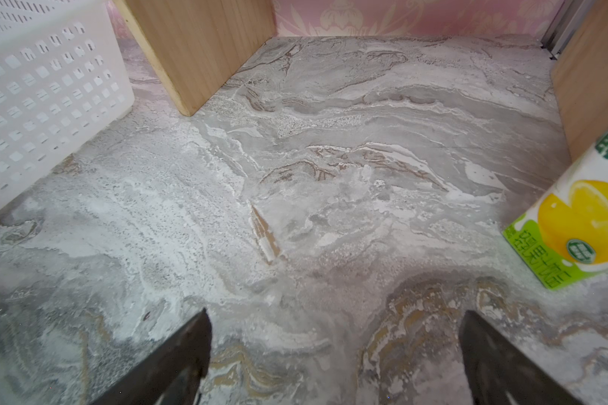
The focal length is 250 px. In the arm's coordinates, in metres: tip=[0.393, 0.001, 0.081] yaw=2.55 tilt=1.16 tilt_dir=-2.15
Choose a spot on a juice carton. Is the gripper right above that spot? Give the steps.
Juice carton: at (602, 215)
Where the gripper would land: (336, 356)
Offset right in the image ≈ 0.129 m
Offset up in the image ≈ 0.045 m
Image right, in the arm's axes = (cos(yaw), sin(yaw)) = (cos(2.55), sin(2.55)) = (-0.830, 0.558)
Image up, in the arm's axes = (-sin(yaw), cos(yaw)) = (-0.558, -0.830)
Move = offset right * image right + offset up * image up = 0.129 * (-0.830, 0.558) + 0.045 * (-0.558, -0.830) = (-0.132, 0.035) m
New position = tip + move = (0.393, 0.001) + (-0.132, 0.035) = (0.261, 0.036) m
Distance to move = sqrt((-0.132)^2 + 0.035^2) = 0.137 m
Lined up (within 0.02 m)? 0.137 >= 0.02, so no
